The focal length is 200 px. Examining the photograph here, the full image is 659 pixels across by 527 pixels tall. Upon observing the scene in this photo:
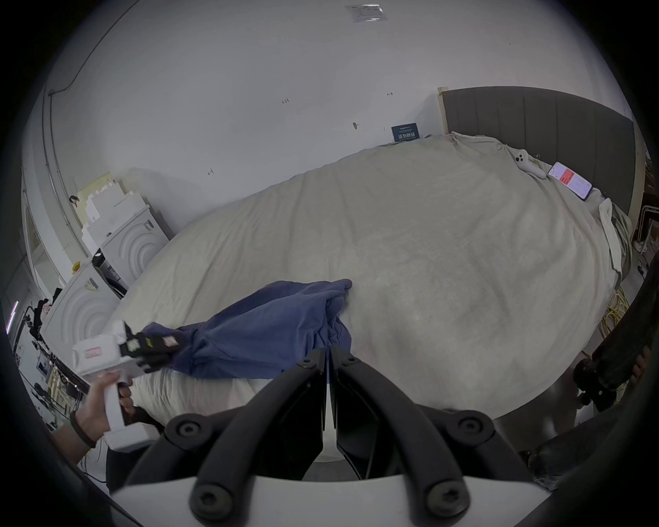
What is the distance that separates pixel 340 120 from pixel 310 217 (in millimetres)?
867

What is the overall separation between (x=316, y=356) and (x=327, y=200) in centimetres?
51.6

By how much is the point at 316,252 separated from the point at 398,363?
0.25 m

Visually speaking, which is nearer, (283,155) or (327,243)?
(327,243)

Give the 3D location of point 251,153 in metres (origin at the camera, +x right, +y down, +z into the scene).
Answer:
(-0.487, -0.688, 1.036)

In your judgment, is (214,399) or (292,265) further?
(292,265)

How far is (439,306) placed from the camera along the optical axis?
0.21m

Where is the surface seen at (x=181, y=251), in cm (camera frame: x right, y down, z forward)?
(-67.6, -5.8, 72.2)

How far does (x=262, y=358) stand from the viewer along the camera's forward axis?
0.22 metres

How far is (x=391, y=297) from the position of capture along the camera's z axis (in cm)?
24.8

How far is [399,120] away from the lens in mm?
949

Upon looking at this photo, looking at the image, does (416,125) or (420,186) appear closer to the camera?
(420,186)

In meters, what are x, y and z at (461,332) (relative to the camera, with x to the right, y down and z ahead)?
(0.147, 0.076, 0.178)

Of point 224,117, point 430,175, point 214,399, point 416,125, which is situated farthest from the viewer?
point 416,125

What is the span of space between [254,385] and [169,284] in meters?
0.54

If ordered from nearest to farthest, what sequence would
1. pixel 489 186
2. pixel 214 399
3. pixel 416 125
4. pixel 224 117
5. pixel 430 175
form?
pixel 214 399, pixel 489 186, pixel 430 175, pixel 224 117, pixel 416 125

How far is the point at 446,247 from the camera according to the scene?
10.79 inches

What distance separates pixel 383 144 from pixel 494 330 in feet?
4.01

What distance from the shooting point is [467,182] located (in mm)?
395

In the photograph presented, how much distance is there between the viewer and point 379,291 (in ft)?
0.86

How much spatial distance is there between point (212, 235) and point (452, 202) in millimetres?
816

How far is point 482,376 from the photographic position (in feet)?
0.44

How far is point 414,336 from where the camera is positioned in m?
0.20
